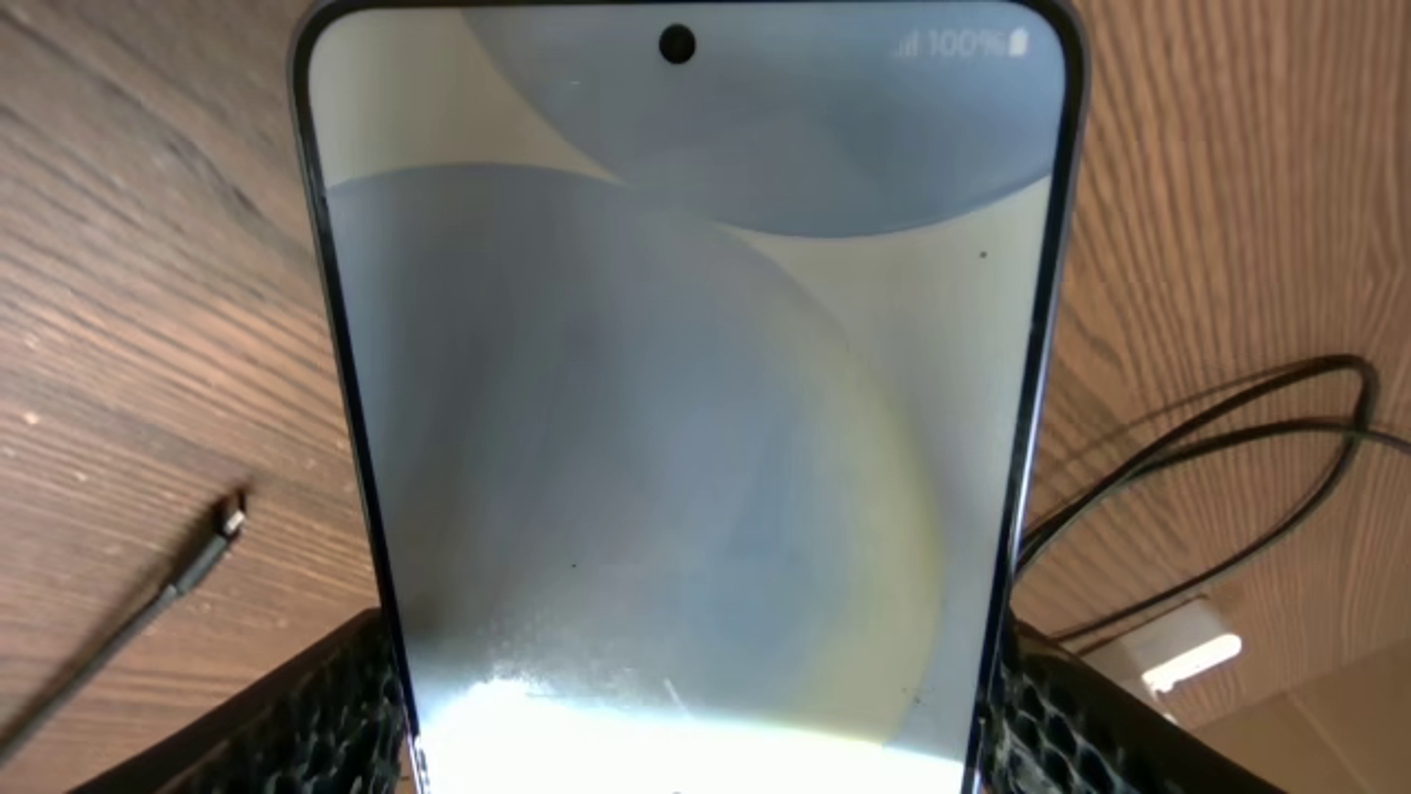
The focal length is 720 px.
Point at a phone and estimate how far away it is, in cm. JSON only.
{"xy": [693, 212], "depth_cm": 7.1}
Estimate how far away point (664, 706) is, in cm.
9.2
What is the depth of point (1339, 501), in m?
0.37
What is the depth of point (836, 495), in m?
0.08
